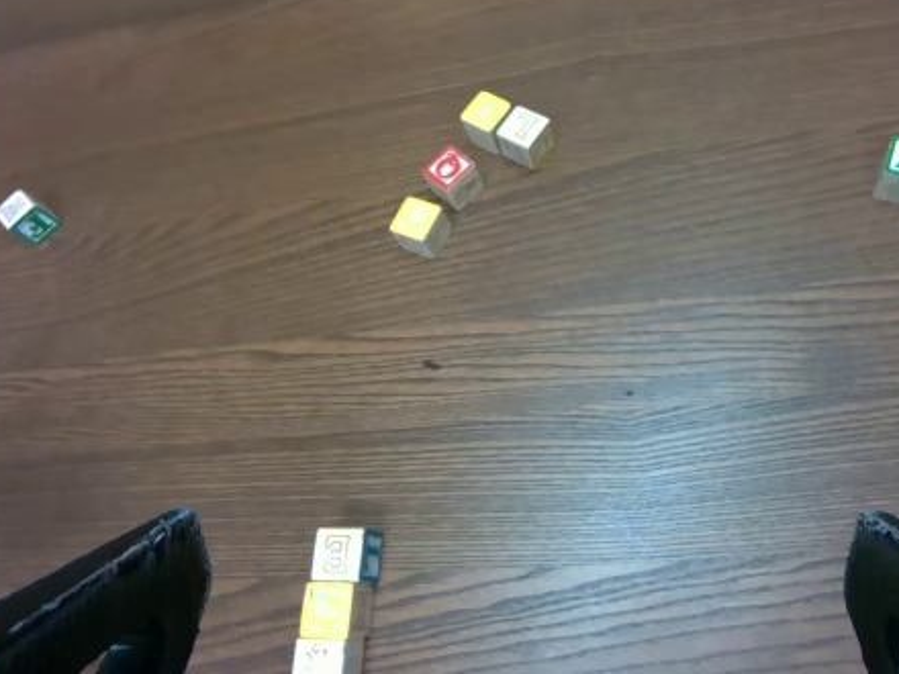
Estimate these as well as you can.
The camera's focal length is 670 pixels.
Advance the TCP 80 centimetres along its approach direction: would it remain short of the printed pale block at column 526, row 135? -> No.
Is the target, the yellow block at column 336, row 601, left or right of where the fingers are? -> left
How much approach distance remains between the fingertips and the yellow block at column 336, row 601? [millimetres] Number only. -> 202
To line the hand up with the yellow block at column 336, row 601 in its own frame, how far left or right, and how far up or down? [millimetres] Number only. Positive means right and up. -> (-109, -243)
